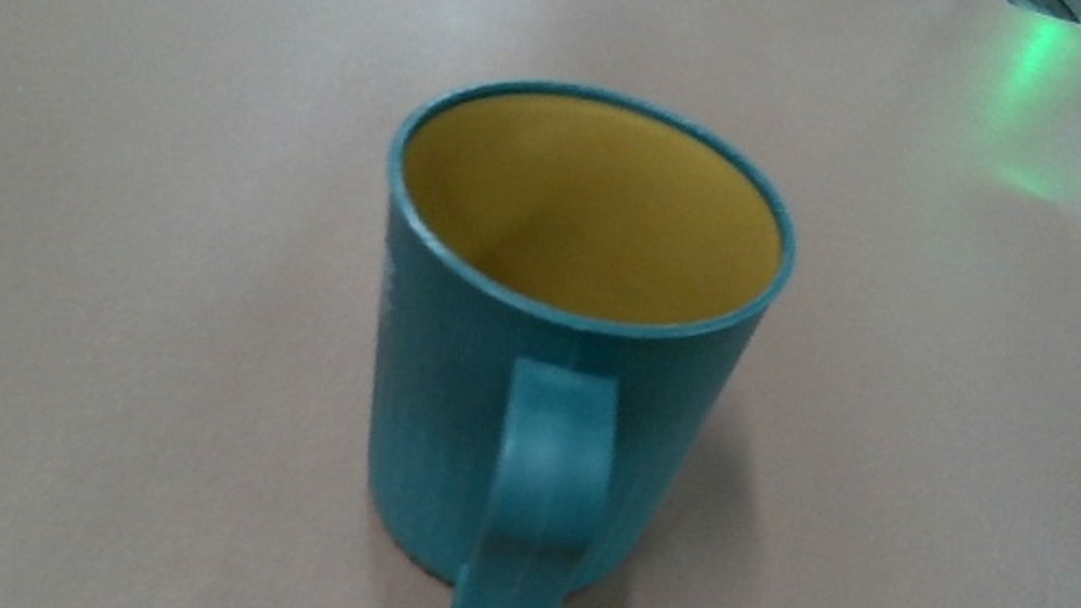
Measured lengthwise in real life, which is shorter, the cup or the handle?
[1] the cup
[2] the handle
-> 2
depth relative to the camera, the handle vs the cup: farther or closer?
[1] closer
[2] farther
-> 1
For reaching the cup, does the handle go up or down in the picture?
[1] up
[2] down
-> 1
